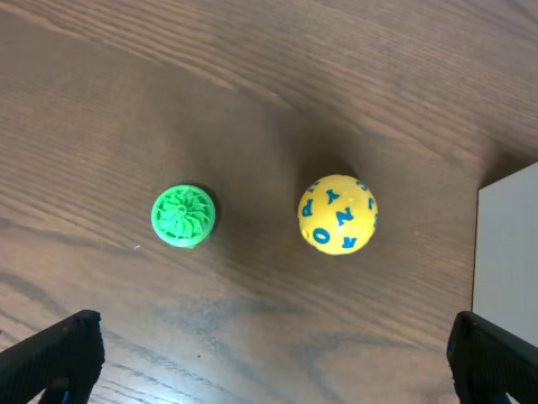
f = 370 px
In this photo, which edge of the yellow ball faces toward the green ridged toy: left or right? left
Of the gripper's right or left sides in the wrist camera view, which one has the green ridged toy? left
